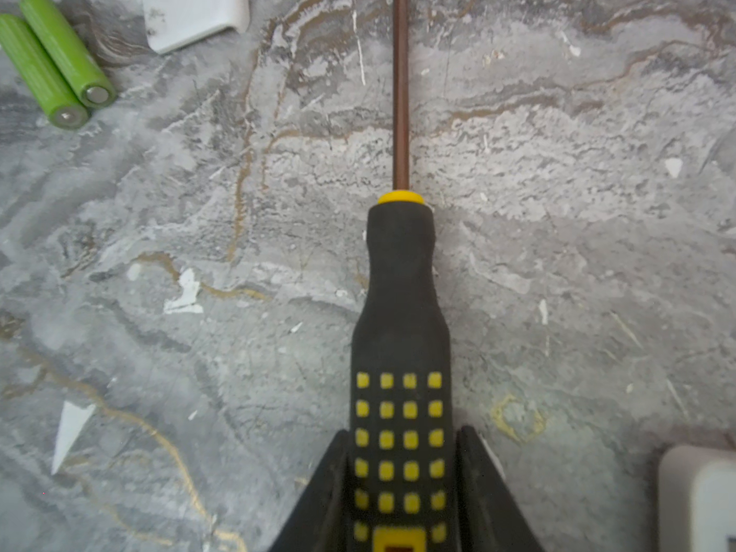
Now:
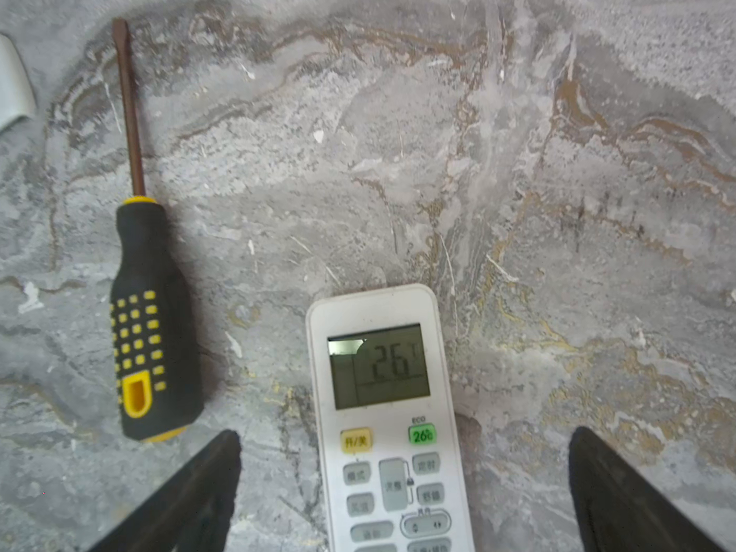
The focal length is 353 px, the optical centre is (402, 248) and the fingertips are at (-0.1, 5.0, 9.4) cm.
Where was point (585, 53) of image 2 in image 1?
out of view
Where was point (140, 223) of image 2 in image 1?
[415, 240]
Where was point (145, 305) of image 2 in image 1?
[428, 397]
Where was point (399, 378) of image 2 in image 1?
out of view
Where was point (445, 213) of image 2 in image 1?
out of view
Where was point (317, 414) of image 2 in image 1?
out of view
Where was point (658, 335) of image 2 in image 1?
out of view
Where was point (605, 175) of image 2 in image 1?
out of view
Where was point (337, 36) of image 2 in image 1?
[717, 25]
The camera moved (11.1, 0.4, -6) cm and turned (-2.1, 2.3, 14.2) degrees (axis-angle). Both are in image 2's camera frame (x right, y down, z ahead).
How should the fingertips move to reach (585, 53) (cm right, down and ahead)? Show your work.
In image 1: out of view, so can't triangulate
Estimated depth ≈ 16.7 cm
Right of the camera ≈ 8.7 cm
Down from the camera ≈ -8.7 cm
Offset = (right, down, depth) − fingertips = (8.7, -8.7, 16.7) − (-0.1, 5.0, 9.4) = (8.8, -13.7, 7.3) cm
If I closed now, would that point be between the fingertips? no
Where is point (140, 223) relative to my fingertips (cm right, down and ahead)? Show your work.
In image 1: (415, 240)
Lens distortion: small
Without the rotation = (415, 240) rotated by (2.1, -2.3, -14.2) degrees = (397, 226)
Parallax in x = 397 − 140 = 257 px
Pixels from centre = 397 − 402 = -5 px
Depth = (focal length × move right − pixels from centre × move ahead) / parallax = (353 × 11.1 − (-5) × (-6)) / 257 = (3918.3 − 30) / 257 = 3888.3 / 257 = 15.1 cm
Right of the camera = (x − centre x) × depth / focal length = (140 − 402) × 15.1 / 353 = -11.2 cm
Down from the camera = (y − centre y) × depth / focal length = (223 − 248) × 15.1 / 353 = -1.1 cm
Offset = (right, down, depth) − fingertips = (-11.2, -1.1, 15.1) − (-0.1, 5.0, 9.4) = (-11.1, -6.1, 5.7) cm
If I closed now, would that point be between the fingertips? no
